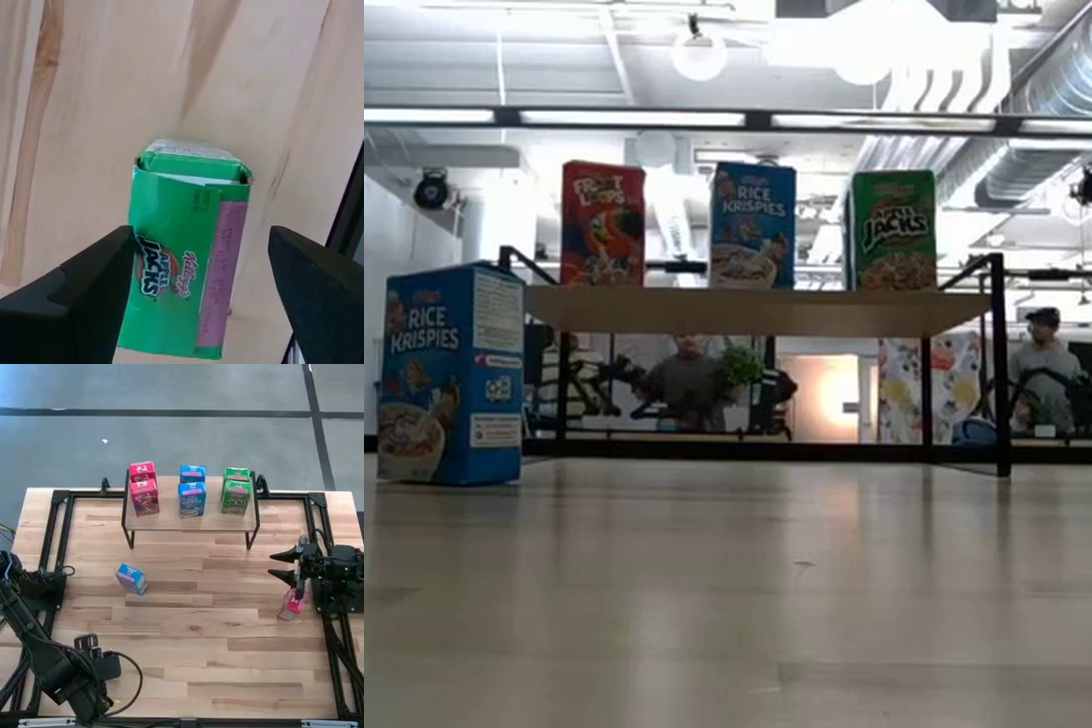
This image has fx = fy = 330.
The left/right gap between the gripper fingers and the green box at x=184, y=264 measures 0.3 inches left.
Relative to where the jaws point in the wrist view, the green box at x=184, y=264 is 0.2 inches down.
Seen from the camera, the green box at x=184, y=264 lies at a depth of 4.1 inches.
